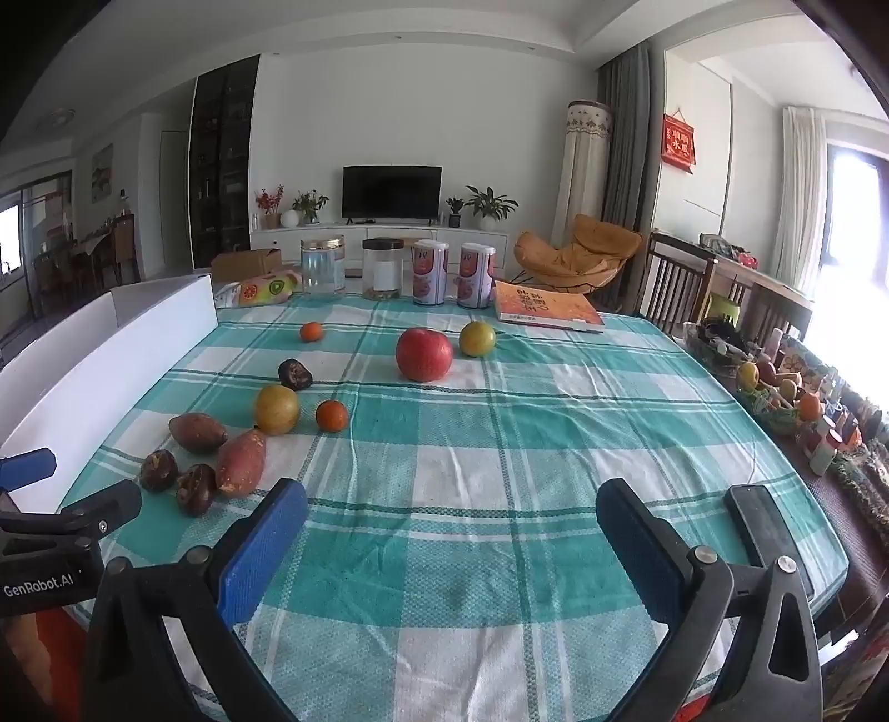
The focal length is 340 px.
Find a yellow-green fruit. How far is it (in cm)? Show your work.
Pixel: (477, 337)
Endpoints: (459, 338), (495, 338)
Apparent span = 495 - 459 = 36 px
Real span ≈ 4.8 cm
Distance from the camera = focal length · real span / apparent span = 340 · 4.8 / 36 = 45.3 cm
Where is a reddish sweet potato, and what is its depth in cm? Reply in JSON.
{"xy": [242, 455], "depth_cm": 22.9}
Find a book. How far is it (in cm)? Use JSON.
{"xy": [520, 304], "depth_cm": 61.4}
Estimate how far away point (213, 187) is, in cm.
233.8
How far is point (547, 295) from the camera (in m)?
0.67
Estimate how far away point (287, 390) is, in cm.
30.1
